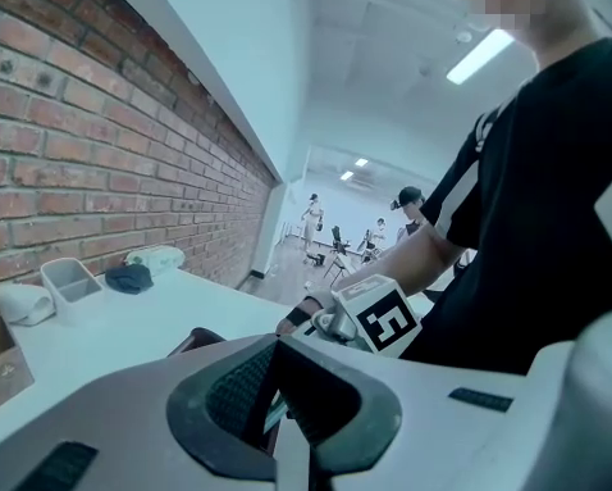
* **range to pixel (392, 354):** 0.188 m
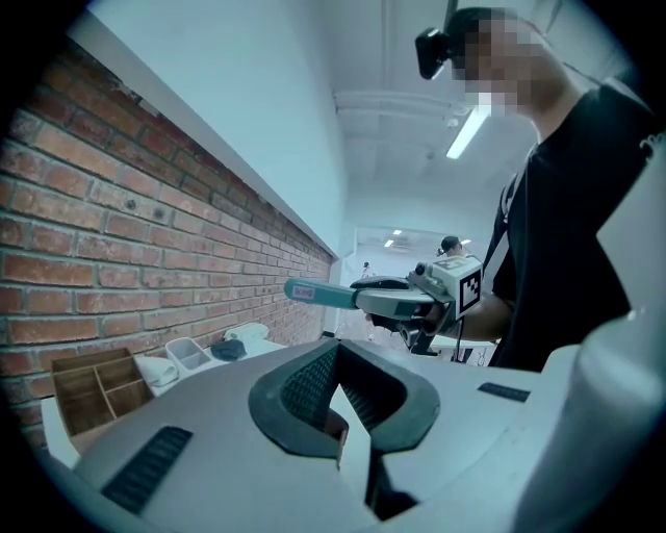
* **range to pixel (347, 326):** 2.994 m
